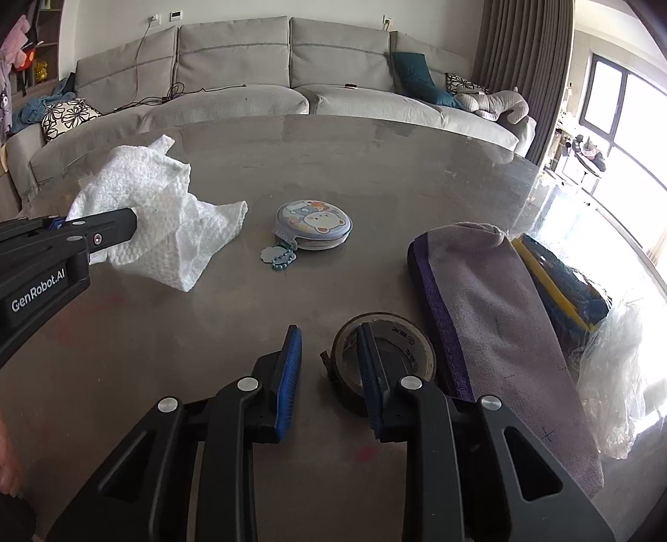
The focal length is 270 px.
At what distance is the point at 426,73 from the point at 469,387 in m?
2.013

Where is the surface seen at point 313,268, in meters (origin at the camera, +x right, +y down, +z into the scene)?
(-0.013, -0.002, 0.168)

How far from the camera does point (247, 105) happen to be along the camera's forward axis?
0.899 metres

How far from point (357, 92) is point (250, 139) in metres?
0.994

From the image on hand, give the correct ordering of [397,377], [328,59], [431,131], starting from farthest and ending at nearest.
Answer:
1. [328,59]
2. [431,131]
3. [397,377]

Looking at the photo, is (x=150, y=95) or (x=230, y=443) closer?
(x=230, y=443)

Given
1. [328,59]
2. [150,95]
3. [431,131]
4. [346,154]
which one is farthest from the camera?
[328,59]

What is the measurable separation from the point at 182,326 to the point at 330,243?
0.107 meters

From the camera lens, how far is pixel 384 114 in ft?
3.545

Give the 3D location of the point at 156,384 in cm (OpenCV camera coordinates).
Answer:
(-8.5, 5.5, 9.9)

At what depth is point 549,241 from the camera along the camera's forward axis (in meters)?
0.246

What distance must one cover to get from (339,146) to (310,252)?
240mm

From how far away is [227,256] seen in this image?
16.8 cm

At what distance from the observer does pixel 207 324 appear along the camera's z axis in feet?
0.424

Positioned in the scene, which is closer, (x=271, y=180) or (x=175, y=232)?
(x=175, y=232)

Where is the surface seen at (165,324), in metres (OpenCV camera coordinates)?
(-0.093, 0.030, 0.124)

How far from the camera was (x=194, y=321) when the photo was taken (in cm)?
12.9

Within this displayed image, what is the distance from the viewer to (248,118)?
0.465 meters

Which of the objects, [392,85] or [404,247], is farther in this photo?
[392,85]

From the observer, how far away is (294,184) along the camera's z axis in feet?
0.823

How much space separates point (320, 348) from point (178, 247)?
0.090m

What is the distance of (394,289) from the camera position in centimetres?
16.3
